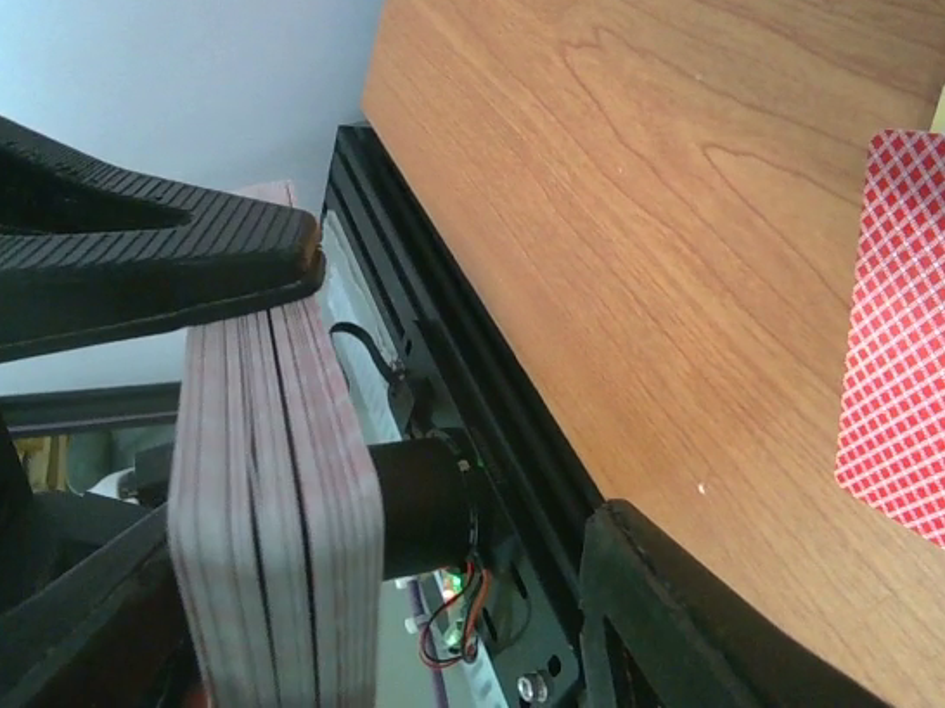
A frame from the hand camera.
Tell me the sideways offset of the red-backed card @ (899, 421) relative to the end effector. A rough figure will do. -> 104 millimeters right
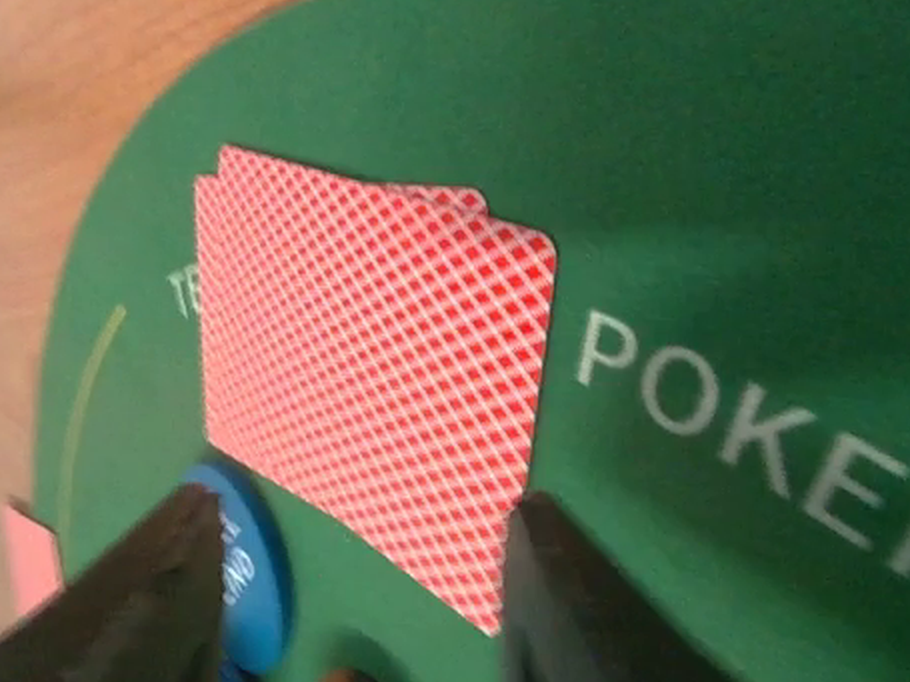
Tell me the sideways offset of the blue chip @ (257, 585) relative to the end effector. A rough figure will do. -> 25 millimeters left
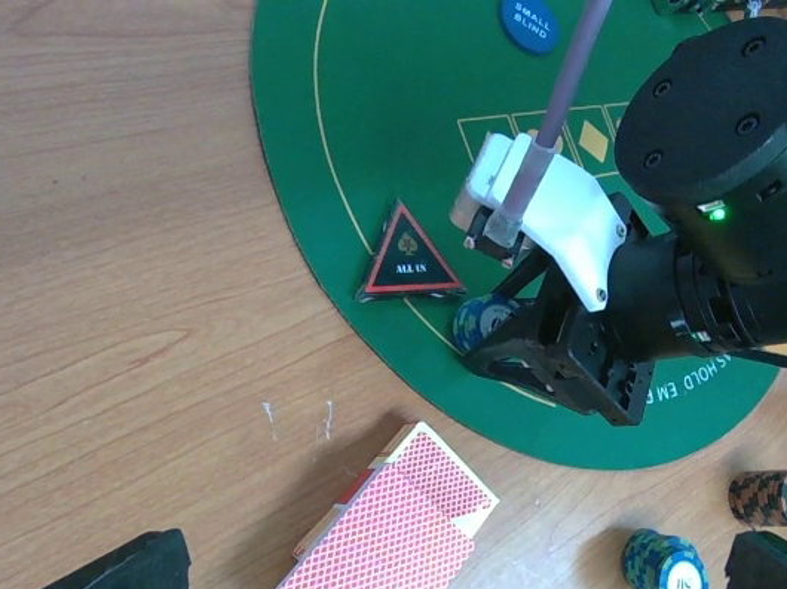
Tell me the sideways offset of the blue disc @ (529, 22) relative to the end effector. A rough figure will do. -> 52 millimeters right
